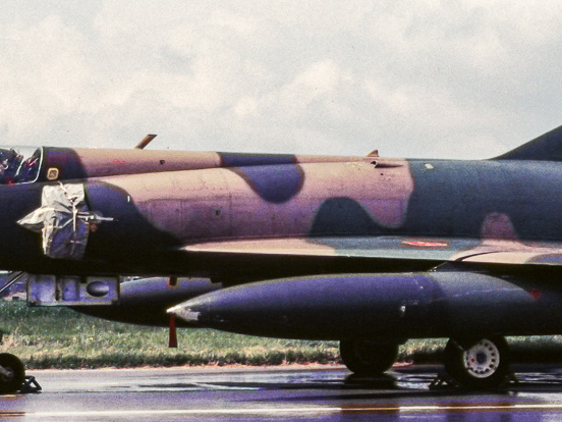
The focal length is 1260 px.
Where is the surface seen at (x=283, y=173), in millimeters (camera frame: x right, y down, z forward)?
(32, -570, 19661)

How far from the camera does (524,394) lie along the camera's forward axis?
1782cm

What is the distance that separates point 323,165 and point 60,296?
182 inches

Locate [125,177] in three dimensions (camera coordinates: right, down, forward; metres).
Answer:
(-2.32, -0.49, 18.78)

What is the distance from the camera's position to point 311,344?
89.9ft

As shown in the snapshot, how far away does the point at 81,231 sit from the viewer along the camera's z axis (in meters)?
17.9

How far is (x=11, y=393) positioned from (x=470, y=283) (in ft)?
21.6

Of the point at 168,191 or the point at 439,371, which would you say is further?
the point at 439,371

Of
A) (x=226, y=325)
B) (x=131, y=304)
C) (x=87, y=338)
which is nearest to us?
(x=226, y=325)

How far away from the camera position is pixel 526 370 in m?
22.6

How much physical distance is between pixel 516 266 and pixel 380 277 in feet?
8.40

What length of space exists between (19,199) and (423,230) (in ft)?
20.8

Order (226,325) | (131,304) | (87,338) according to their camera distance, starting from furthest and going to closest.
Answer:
(87,338) → (131,304) → (226,325)

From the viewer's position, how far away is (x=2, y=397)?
54.0ft

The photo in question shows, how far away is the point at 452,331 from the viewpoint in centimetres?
1778

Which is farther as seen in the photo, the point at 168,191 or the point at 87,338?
the point at 87,338

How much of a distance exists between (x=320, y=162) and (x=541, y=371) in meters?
5.74

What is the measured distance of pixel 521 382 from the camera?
20.0m

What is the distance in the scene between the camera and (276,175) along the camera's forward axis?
64.2ft

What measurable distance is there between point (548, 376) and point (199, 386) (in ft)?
20.5

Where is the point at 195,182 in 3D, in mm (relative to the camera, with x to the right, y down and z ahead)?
(-1276, -415, 18903)

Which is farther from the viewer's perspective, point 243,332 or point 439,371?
point 439,371

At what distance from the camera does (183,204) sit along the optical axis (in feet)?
61.1
